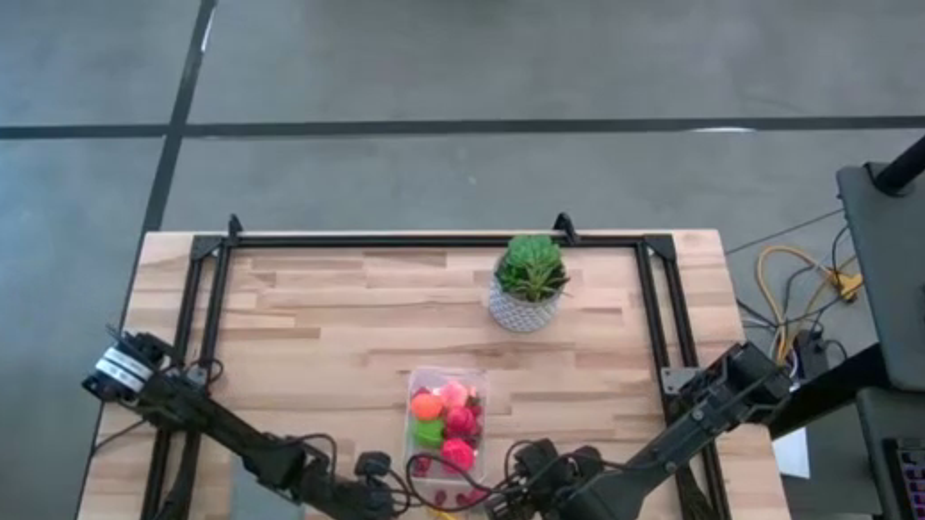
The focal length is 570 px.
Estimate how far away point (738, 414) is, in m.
0.61
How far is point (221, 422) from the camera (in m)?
0.72
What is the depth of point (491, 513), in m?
0.78
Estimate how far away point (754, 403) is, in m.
0.67
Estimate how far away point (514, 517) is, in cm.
78.0
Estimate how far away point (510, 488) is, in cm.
81.2
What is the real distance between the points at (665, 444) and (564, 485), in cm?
16.7
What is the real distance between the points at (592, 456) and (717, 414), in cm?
22.6
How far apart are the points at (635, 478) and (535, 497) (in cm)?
18.4
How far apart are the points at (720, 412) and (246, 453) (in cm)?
58.1
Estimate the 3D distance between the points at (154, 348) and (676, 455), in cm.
62.5
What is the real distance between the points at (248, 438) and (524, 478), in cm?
37.2
